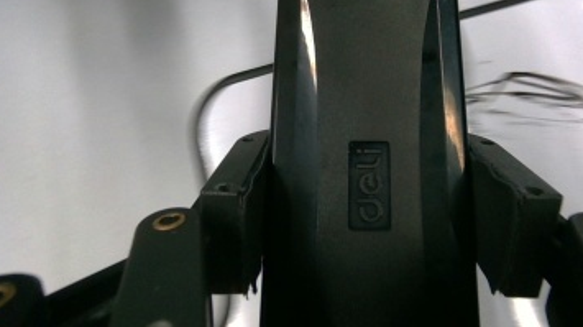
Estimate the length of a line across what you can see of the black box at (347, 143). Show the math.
True size ~ 4.3 cm
Endpoints: (273, 143), (465, 143)
Apparent size = 465 - 273 = 192 px
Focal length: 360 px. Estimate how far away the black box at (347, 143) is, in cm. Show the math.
Distance = focal length * true size / apparent size = 360 * 4.3 / 192 = 8.1 cm
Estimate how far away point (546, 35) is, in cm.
12.6
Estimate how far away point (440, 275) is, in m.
0.071
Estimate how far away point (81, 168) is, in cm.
12.1
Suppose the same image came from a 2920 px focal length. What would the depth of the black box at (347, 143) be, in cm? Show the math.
Distance = focal length * true size / apparent size = 2920 * 4.3 / 192 = 65.4 cm
